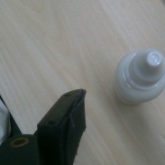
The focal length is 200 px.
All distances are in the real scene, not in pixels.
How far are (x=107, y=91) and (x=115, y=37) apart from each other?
46mm

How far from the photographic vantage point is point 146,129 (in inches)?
5.85

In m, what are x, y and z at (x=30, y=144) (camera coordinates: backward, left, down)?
(-0.068, 0.017, 0.020)

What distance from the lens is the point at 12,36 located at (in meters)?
0.178

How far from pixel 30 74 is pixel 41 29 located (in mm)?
39

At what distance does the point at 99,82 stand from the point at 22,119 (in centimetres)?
6.7

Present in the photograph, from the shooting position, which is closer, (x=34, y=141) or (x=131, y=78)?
(x=34, y=141)

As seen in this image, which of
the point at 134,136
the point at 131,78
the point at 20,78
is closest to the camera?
the point at 131,78

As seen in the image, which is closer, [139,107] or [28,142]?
[28,142]

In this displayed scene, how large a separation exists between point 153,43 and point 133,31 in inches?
0.81

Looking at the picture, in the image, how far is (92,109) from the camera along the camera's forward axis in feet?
0.517

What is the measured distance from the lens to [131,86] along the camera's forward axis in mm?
101

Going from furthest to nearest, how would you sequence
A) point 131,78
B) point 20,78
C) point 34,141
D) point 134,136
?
point 20,78, point 134,136, point 131,78, point 34,141

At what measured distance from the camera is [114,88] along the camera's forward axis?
158 mm

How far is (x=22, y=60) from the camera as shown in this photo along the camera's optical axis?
0.567 feet

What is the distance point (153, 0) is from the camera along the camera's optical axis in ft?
0.539

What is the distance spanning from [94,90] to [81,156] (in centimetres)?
5.2

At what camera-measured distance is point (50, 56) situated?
17.0cm

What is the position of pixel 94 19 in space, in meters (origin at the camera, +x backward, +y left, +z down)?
(-0.169, -0.011, -0.054)

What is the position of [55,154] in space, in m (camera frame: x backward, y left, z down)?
(-0.071, 0.009, 0.025)

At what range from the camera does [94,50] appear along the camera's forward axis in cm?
16.5

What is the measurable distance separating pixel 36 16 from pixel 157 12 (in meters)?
0.103
